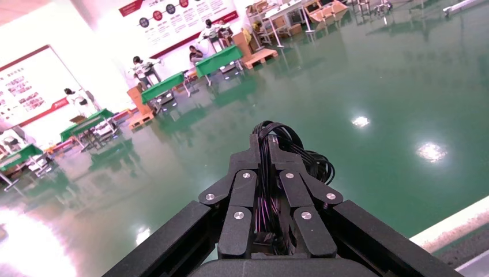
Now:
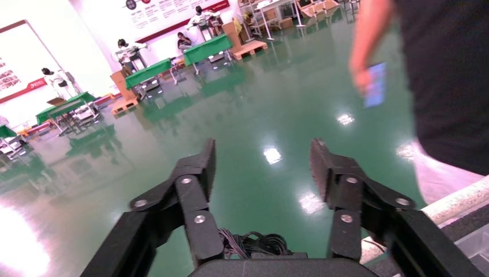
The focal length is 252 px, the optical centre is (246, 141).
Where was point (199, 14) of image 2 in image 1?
[209, 27]
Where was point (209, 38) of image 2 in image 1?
[219, 49]
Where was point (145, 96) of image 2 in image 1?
[160, 110]
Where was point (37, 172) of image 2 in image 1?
[62, 188]
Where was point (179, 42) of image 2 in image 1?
[191, 55]
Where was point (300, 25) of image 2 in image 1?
[309, 30]
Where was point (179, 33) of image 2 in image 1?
[190, 47]
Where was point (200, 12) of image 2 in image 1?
[210, 25]
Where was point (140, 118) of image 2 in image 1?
[157, 131]
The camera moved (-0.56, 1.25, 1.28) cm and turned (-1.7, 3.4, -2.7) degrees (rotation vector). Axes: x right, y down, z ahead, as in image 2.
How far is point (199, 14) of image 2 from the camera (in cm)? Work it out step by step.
In image 1: (209, 27)
Lens distortion: small
Corrected for the turn = (209, 27) rotated by (1.7, -3.4, 2.7) degrees = (199, 15)
Disparity in y = 15 - 14 = 1 px, too small to triangulate
Depth: about 693.3 cm
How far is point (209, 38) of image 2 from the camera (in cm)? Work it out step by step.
In image 1: (219, 49)
Lens distortion: small
Corrected for the turn = (219, 49) rotated by (1.7, -3.4, 2.7) degrees = (208, 38)
Disparity in x = 208 - 209 = -1 px, too small to triangulate
Depth: about 679.9 cm
